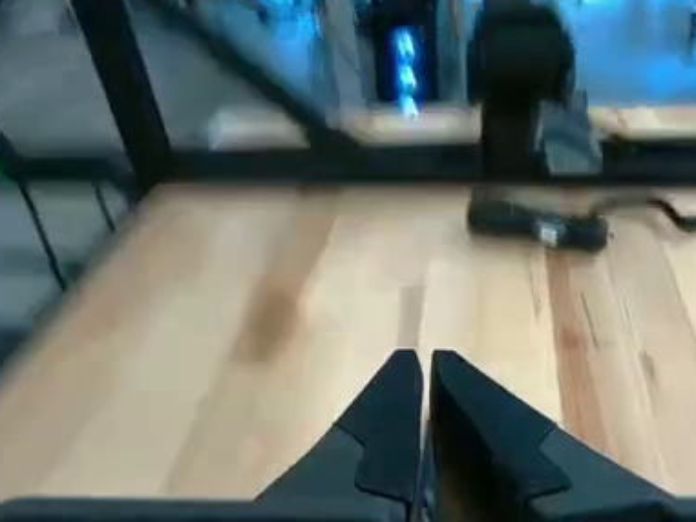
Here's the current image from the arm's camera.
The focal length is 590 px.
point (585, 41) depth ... 3.233 meters
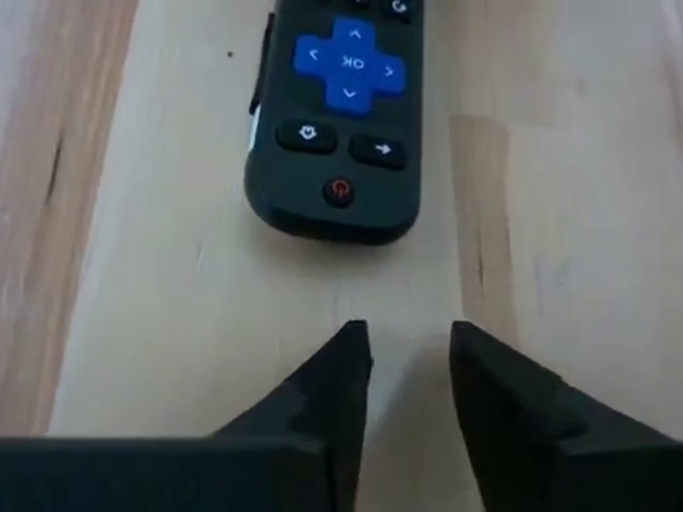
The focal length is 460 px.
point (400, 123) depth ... 0.107 meters
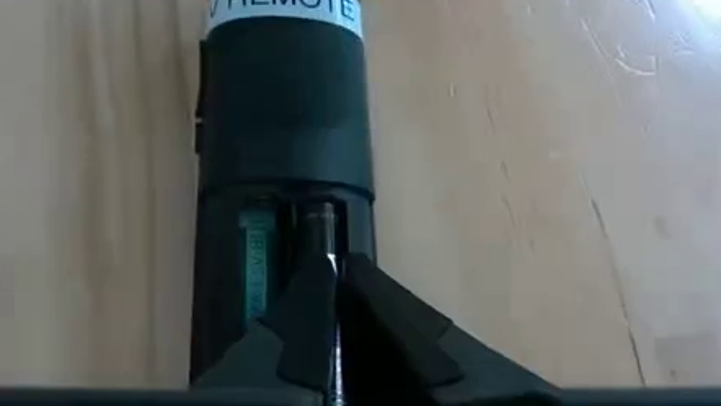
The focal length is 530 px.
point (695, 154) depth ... 0.148 meters
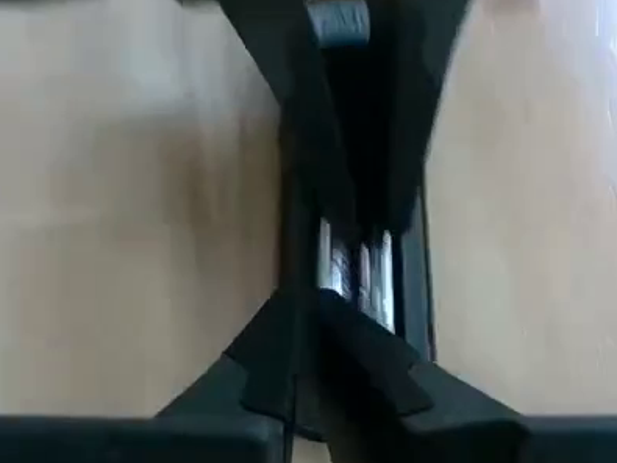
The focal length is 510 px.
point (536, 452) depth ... 0.038 meters
